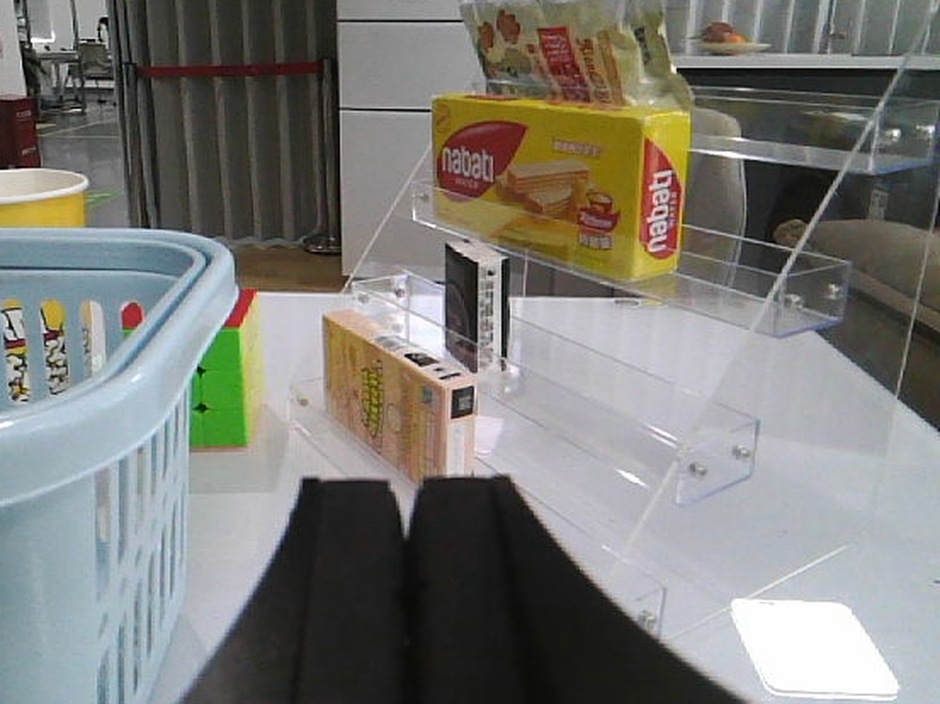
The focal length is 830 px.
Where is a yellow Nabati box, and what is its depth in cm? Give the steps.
Pixel: (571, 184)
Edges: (551, 257), (563, 103)
Span in pixels = √((563 − 551)² + (257 − 103)²) = 154 px
True span ≈ 9.3 cm
Distance = focal length × true span / span in pixels = 830 × 9.3 / 154 = 50.1 cm
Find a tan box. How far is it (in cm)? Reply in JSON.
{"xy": [405, 400], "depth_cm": 51.3}
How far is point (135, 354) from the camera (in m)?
0.261
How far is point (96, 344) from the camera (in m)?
0.418
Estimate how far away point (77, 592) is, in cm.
25.1
